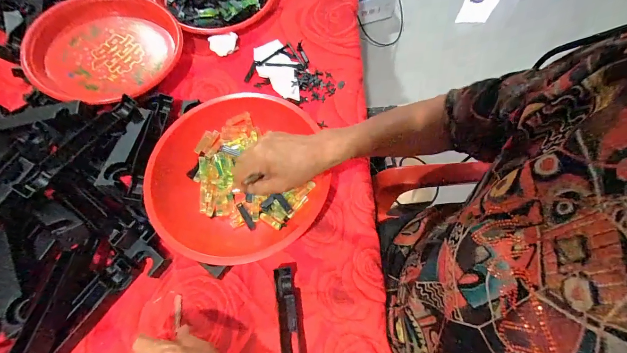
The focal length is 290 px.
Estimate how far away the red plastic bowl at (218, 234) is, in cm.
43.7
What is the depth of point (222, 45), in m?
0.573
